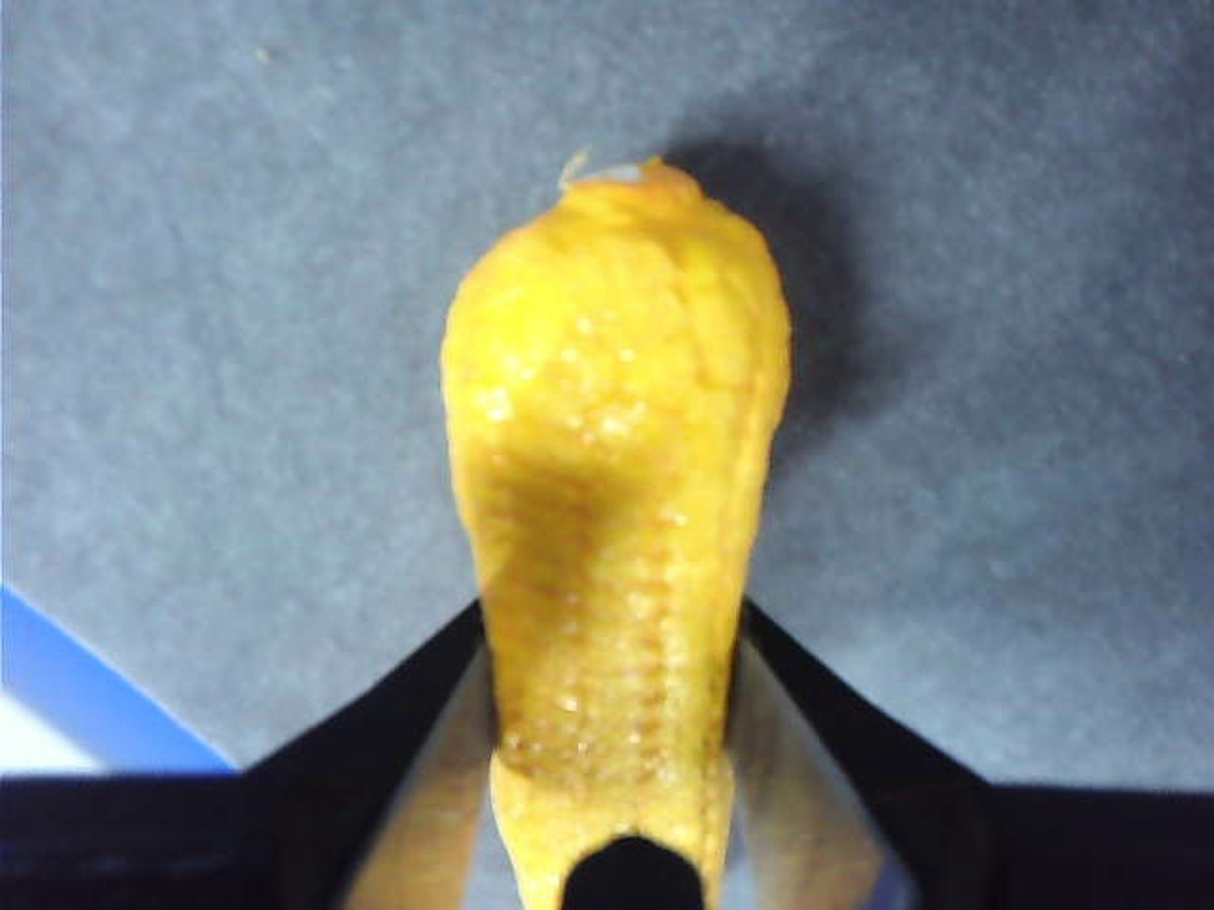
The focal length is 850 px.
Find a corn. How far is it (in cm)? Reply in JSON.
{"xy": [617, 342], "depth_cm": 9.0}
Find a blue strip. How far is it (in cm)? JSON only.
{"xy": [73, 691], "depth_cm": 17.9}
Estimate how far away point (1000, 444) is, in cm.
12.9
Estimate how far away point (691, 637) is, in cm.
10.5
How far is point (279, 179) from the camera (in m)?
0.13
